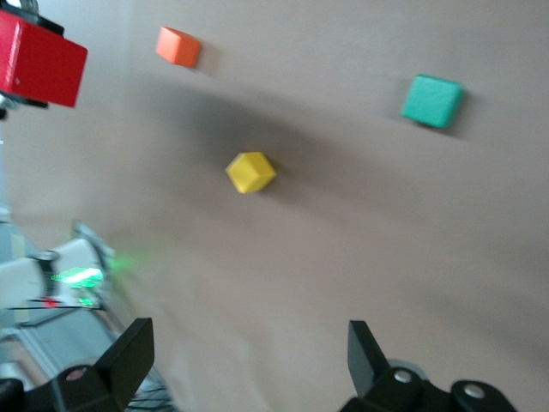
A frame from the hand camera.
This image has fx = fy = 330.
### How far off is the red block from the hand's fingertips?
A: 167 millimeters B: 262 millimeters C: 107 millimeters D: 68 millimeters
B

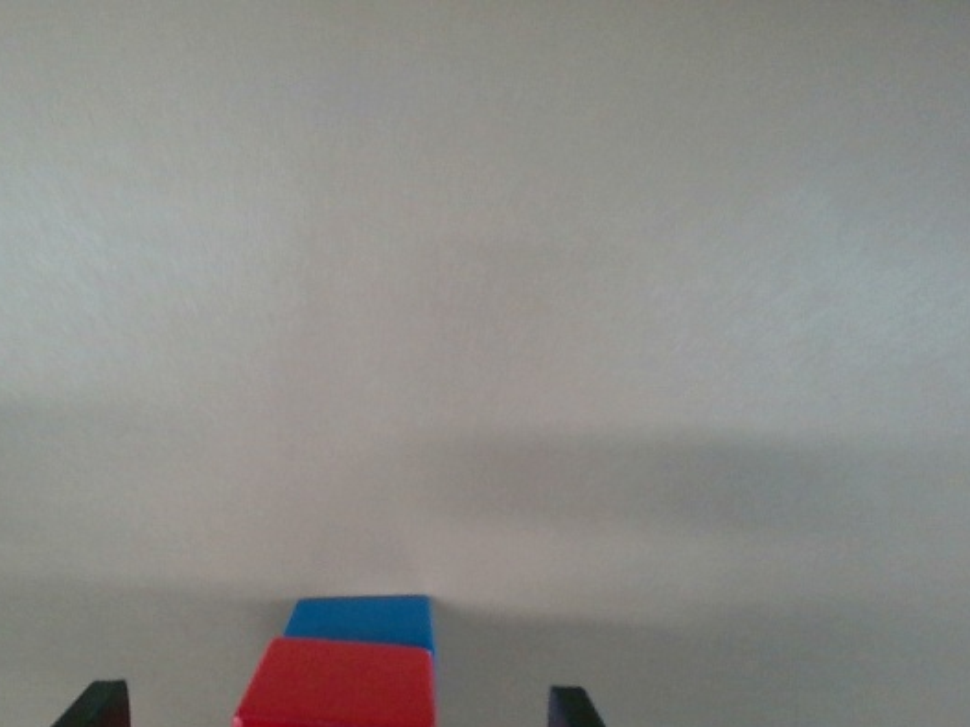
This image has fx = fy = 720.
### How far off is the blue cube from the hand's fingertips?
A: 83 millimeters B: 40 millimeters
A

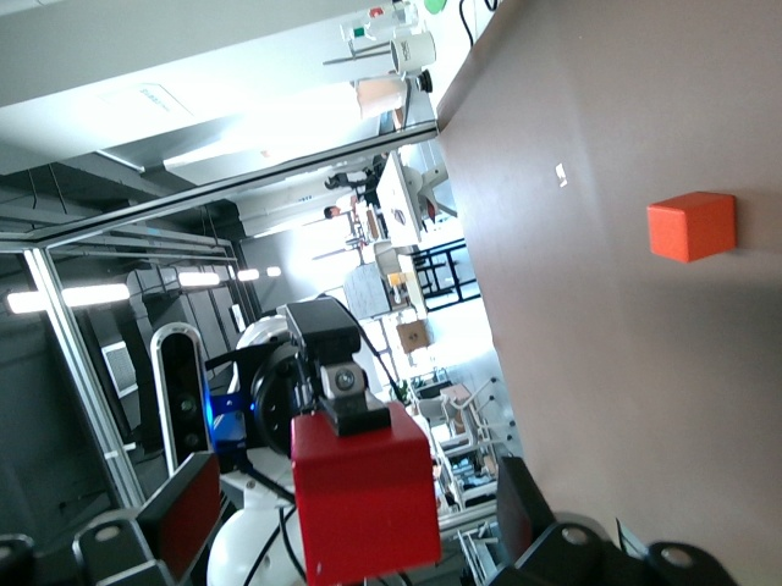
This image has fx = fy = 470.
### How far off is the red block at <364, 495> from the hand's fingertips, in millimeters?
9 millimeters

